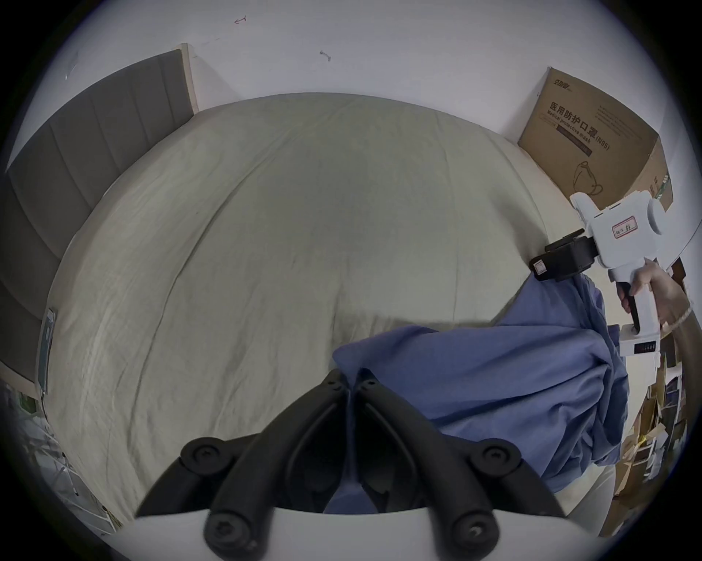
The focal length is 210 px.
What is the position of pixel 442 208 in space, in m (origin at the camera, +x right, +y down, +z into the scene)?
(0.114, -0.092, 0.234)

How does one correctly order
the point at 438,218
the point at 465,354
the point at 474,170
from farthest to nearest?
the point at 474,170
the point at 438,218
the point at 465,354

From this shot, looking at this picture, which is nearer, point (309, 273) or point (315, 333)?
point (315, 333)

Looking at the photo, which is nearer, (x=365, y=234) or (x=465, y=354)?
(x=465, y=354)

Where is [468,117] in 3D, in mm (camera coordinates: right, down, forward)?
(491, -690, 602)

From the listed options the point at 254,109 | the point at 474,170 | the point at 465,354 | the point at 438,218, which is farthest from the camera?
the point at 254,109

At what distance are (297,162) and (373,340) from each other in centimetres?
26.1

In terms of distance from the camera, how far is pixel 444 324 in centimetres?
15.9

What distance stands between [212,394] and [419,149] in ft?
1.486

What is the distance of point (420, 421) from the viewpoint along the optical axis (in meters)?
0.060

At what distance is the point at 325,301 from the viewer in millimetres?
161

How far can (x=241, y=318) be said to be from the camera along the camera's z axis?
5.76 inches

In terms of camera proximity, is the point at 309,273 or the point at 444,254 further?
the point at 444,254

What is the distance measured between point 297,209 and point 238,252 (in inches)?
3.07

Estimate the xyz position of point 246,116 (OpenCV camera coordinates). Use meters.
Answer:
(-0.285, -0.449, 0.398)

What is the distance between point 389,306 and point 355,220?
98 millimetres

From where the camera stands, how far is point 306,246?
0.185 metres

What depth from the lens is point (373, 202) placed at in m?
0.225

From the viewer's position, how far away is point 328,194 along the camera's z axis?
226 millimetres

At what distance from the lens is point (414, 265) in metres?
0.186

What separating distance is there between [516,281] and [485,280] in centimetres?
5.2

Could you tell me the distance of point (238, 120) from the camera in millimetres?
381

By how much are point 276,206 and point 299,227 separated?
0.045m
